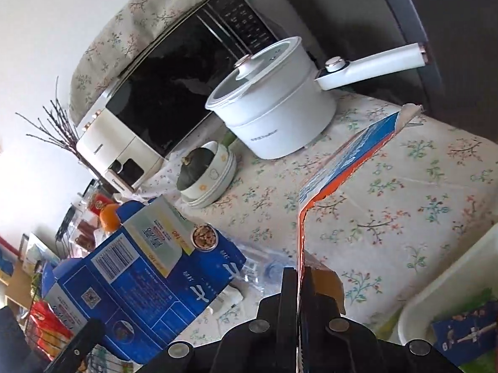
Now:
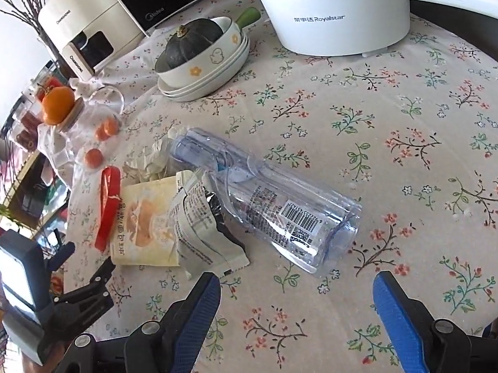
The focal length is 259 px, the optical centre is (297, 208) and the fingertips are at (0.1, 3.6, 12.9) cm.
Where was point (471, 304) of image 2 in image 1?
[363, 296]
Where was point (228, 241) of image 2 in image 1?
[229, 287]
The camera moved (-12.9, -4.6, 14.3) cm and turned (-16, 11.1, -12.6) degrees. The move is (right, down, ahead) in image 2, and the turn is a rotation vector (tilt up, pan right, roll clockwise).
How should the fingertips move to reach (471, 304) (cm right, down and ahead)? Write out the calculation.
In image 1: (363, 296)
Lens distortion: too large to triangulate
Estimated depth ≈ 15.6 cm
Right of the camera ≈ 13.4 cm
Down from the camera ≈ 7.3 cm
From the fingertips = (right, down, depth) - fingertips = (13.4, 7.3, 15.6) - (0.1, 3.6, 12.9) = (13.3, 3.7, 2.7) cm
Between the fingers? no
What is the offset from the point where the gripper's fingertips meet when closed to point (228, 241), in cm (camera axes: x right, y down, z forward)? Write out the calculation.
In image 1: (229, 287)
Lens distortion: too large to triangulate
Estimated depth ≈ 21.7 cm
Right of the camera ≈ -6.0 cm
Down from the camera ≈ 2.8 cm
From the fingertips = (right, down, depth) - fingertips = (-6.0, 2.8, 21.7) - (0.1, 3.6, 12.9) = (-6.1, -0.8, 8.8) cm
Between the fingers? no
